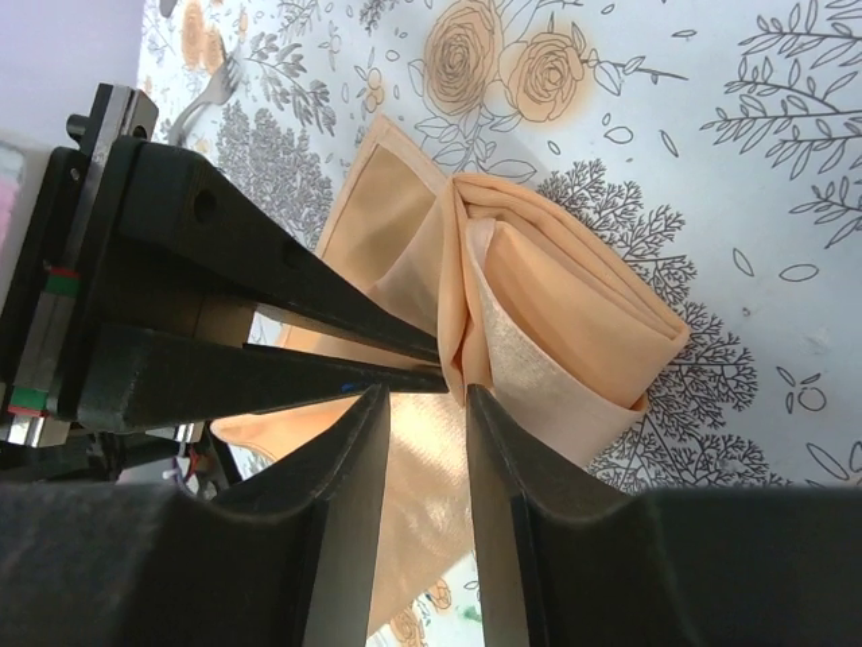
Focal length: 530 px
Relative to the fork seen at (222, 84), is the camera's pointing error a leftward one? no
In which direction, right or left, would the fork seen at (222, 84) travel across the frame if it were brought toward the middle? right
